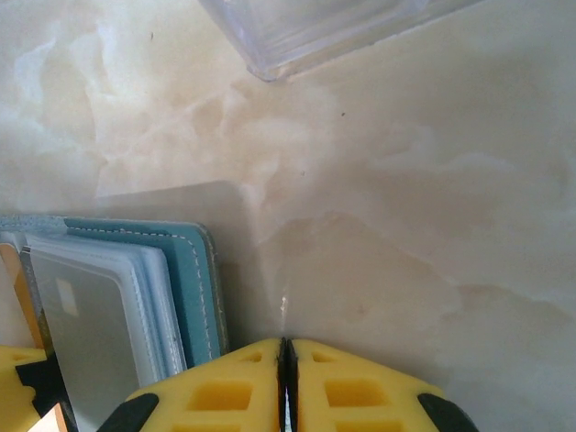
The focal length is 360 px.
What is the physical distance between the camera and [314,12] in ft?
0.23

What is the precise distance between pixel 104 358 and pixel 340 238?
0.08 metres

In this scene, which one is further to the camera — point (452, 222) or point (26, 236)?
point (26, 236)

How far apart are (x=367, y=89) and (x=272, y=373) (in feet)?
0.19

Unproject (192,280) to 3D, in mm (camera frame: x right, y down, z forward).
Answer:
(-25, 17, 95)

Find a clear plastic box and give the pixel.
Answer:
(315, 23)

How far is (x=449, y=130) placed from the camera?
6.5 cm

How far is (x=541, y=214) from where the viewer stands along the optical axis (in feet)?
0.20

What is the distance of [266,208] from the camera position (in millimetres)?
85

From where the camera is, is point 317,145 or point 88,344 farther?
point 88,344

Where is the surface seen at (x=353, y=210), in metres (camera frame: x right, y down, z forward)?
(0.014, -0.001, 0.076)

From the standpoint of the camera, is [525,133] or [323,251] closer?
[525,133]

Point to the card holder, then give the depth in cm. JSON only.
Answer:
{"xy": [191, 281], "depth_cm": 9.5}

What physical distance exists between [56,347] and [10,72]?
91mm

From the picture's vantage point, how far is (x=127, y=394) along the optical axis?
10.9 centimetres

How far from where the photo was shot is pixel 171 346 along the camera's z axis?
0.324 ft

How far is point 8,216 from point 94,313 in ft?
0.19

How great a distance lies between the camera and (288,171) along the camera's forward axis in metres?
0.08

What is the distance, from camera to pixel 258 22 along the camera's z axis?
7.4 cm
